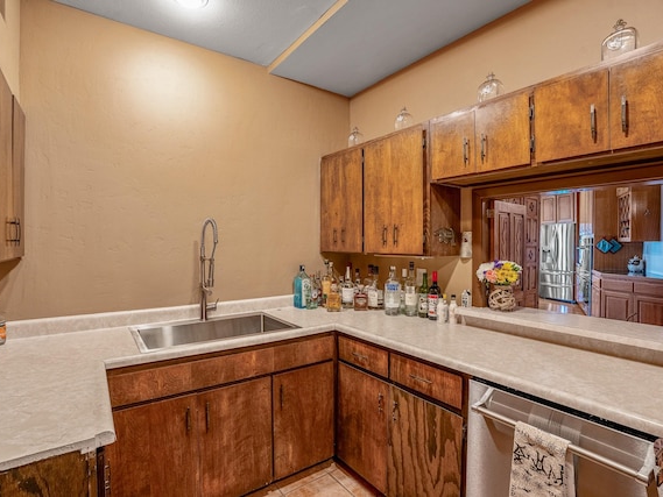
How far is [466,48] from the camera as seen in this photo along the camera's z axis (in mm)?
2285

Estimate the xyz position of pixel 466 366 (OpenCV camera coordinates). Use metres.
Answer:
(0.56, 0.49, 1.50)

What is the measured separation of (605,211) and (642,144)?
0.49m

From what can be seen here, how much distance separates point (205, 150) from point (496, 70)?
189cm

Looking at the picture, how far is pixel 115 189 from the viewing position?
6.90 ft

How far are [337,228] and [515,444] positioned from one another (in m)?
1.84

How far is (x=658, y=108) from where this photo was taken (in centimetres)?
135

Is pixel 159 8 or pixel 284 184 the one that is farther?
pixel 284 184

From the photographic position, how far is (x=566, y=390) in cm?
125

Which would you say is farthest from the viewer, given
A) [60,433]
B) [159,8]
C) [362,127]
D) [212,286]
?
[362,127]

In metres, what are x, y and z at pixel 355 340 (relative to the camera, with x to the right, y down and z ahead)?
(0.14, 0.53, 2.07)

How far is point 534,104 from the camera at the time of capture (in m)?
1.68

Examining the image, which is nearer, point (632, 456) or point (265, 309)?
point (632, 456)

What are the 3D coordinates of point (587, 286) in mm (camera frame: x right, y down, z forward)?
(1319, 198, 1900)

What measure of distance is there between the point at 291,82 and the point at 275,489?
279 cm

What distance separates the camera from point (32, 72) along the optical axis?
6.08 feet

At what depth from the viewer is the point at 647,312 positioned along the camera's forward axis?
171 centimetres

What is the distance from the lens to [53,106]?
1.91 m

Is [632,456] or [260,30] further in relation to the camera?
[260,30]

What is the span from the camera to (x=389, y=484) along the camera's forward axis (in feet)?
6.06

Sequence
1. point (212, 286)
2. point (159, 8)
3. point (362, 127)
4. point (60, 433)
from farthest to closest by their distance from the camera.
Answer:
point (362, 127) > point (212, 286) > point (159, 8) > point (60, 433)

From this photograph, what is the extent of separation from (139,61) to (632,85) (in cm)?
250

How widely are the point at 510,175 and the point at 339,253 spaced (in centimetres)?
151
